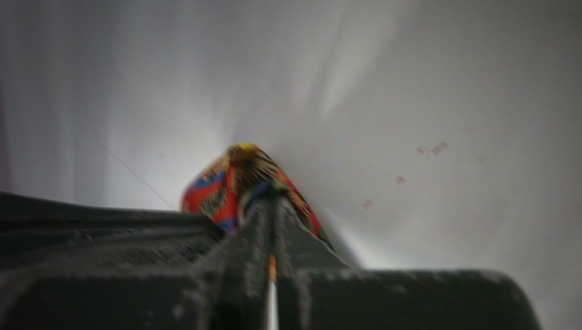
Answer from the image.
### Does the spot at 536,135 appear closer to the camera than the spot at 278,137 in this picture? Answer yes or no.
Yes.

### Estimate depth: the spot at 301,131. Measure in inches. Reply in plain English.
Around 5.5 in.

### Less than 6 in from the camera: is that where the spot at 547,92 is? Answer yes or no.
Yes.

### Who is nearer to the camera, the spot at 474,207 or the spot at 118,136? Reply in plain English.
Should be the spot at 474,207.

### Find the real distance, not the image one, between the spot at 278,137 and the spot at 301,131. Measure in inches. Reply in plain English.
Around 0.5 in, point to point.

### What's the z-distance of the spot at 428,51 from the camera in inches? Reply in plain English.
I'd estimate 4.1 in.

